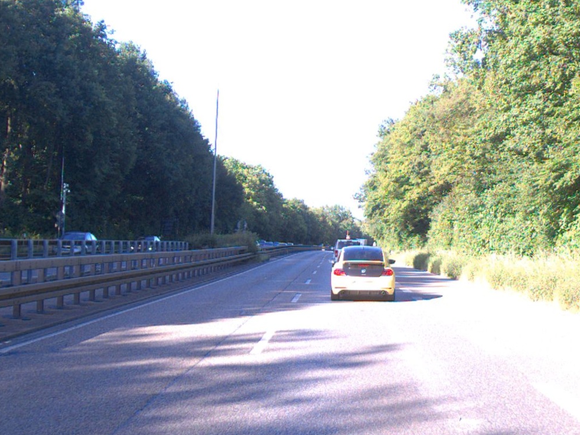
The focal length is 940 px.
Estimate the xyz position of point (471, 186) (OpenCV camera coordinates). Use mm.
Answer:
(11783, -1908, 60023)

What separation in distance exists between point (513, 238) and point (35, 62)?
39.6m

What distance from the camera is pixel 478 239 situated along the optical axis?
54.1 m

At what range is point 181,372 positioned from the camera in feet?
37.3

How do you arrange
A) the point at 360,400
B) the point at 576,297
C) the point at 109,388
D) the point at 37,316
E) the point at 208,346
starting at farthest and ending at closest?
the point at 576,297
the point at 37,316
the point at 208,346
the point at 109,388
the point at 360,400

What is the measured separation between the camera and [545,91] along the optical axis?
134 feet

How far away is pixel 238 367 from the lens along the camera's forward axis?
38.9 feet

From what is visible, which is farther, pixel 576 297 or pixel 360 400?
pixel 576 297

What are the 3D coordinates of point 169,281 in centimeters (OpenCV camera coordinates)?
(-423, 216, 3346)

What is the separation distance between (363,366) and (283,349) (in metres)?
2.09

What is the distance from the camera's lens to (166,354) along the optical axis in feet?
43.7

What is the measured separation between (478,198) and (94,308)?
3563 centimetres

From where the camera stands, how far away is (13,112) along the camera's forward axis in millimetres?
70423

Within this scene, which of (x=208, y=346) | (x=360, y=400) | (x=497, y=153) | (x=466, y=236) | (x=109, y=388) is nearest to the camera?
(x=360, y=400)

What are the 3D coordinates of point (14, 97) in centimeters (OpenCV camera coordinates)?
(-1947, -812, 6875)

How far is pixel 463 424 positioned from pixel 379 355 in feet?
16.3

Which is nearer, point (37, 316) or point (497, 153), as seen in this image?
point (37, 316)

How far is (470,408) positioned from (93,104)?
74.7 metres

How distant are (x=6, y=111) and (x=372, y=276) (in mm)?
52147

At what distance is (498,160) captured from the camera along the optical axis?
52275 mm

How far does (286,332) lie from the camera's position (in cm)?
1638

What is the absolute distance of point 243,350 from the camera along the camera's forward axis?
13.6 m

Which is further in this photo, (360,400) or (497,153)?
(497,153)
